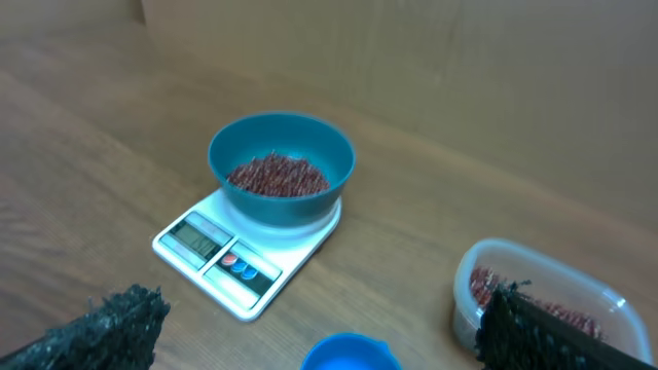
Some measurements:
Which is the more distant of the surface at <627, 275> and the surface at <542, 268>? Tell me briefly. Farther: the surface at <627, 275>
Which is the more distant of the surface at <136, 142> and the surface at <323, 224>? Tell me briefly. Farther: the surface at <136, 142>
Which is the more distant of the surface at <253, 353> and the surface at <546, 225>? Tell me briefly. Farther: the surface at <546, 225>
